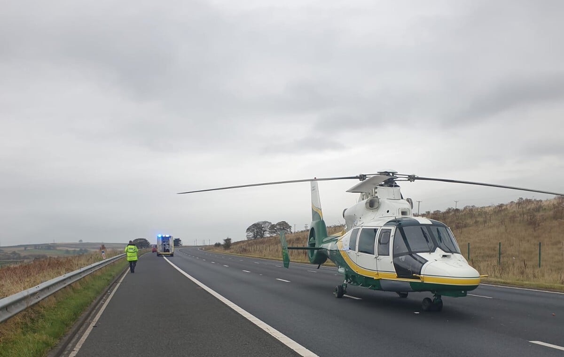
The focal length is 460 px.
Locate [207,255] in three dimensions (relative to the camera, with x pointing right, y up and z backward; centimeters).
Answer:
(-1014, -1040, -6275)

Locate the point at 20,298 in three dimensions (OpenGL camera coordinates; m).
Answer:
(-4.62, -2.13, -8.21)

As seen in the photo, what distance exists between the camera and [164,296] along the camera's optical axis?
14766 millimetres

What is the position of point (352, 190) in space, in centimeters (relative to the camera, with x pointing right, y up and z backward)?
(219, -36, -1438)

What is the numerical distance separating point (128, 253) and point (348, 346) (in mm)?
21727

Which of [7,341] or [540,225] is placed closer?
[7,341]

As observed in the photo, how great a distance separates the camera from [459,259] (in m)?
10.6

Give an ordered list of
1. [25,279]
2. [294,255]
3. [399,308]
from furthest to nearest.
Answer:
[294,255] → [25,279] → [399,308]

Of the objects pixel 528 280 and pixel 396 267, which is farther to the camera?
pixel 528 280

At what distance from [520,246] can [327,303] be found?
27087mm

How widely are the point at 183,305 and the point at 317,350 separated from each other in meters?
6.36

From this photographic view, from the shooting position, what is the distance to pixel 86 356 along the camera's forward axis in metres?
7.04

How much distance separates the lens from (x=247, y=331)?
28.6 ft

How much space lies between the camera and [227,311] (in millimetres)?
11336

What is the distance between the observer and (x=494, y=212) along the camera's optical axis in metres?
49.6

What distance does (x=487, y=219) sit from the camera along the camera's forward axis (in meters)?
46.1

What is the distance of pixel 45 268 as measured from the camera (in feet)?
65.7

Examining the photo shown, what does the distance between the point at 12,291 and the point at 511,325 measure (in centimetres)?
1136

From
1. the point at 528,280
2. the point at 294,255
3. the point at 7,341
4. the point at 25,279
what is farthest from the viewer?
the point at 294,255

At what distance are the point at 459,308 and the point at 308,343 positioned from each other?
18.9 ft

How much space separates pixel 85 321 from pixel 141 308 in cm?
199

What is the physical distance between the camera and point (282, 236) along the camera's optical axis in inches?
734

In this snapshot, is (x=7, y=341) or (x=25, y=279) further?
(x=25, y=279)
